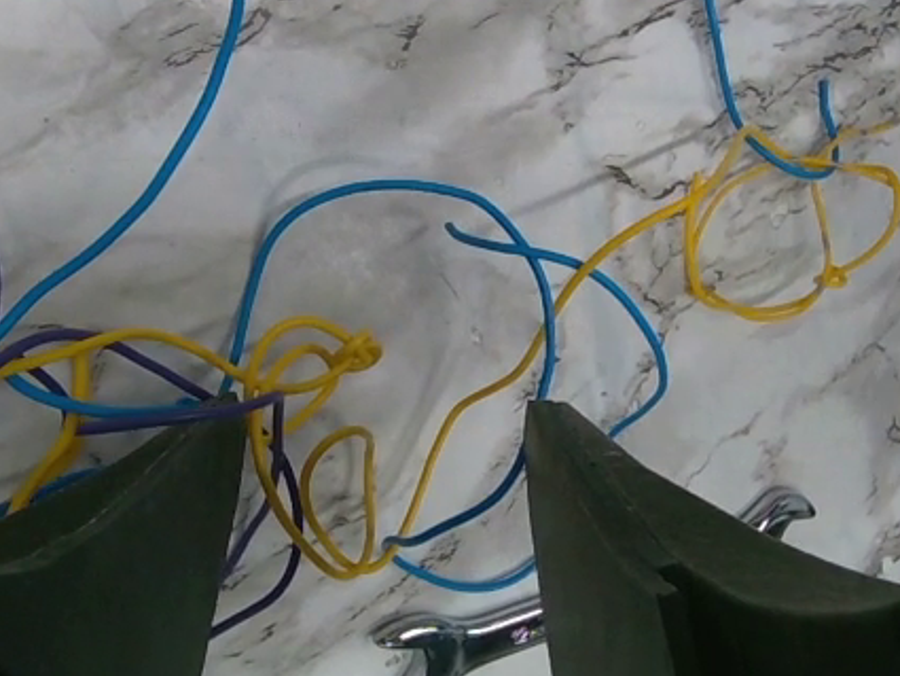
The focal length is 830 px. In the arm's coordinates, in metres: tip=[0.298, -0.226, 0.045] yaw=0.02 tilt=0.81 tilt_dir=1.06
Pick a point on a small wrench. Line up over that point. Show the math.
Small wrench: pixel (450, 647)
Where the gripper would land: (332, 384)
Error right in the picture ~ 0.029 m
Error up in the picture ~ -0.071 m
Picture right, in the arm's axes = (cos(yaw), sin(yaw)) = (cos(0.02), sin(0.02)) = (1.000, 0.020)
Picture up, in the arm's axes = (-sin(yaw), cos(yaw)) = (-0.020, 1.000)
Move = error right * picture right + error up * picture up = 0.029 * (1.000, 0.020) + (-0.071) * (-0.020, 1.000) = (0.030, -0.070) m
Goal = tip + move = (0.298, -0.226) + (0.030, -0.070) = (0.328, -0.296) m
Distance to move = sqrt(0.030**2 + (-0.070)**2) = 0.076 m
Lined up already (within 0.02 m)? 0.076 >= 0.02, so no
